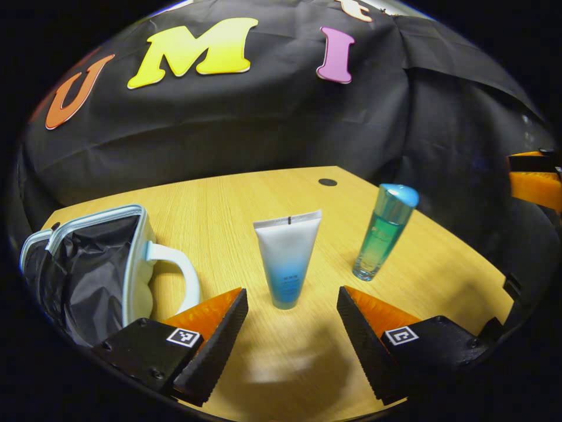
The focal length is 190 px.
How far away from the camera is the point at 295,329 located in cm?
15.6

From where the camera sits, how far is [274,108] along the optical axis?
0.460m

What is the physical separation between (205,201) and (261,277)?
23.2 centimetres

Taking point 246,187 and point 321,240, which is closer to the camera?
point 321,240

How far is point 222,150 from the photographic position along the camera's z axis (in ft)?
1.564

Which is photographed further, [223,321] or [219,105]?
[219,105]

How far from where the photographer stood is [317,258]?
250 mm

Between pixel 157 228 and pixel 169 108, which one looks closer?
pixel 157 228

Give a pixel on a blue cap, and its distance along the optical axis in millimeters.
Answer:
(396,204), 147 millimeters

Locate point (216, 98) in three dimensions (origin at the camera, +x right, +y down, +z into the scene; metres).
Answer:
(-0.173, -0.332, 0.385)

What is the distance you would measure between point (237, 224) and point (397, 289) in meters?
0.270

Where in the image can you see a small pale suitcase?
(136, 258)

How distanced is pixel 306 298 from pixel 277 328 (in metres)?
0.053

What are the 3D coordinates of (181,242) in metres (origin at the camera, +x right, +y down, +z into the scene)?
(-0.157, 0.054, 0.260)

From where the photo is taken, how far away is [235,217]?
32.2 centimetres

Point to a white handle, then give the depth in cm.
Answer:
[191, 276], 16.2 cm

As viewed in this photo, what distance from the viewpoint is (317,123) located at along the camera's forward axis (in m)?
0.533

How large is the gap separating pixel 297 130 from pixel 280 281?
20.40 inches

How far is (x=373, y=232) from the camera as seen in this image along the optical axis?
0.179 meters

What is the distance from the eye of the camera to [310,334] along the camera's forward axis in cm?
15.0

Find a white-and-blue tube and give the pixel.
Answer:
[286,258]
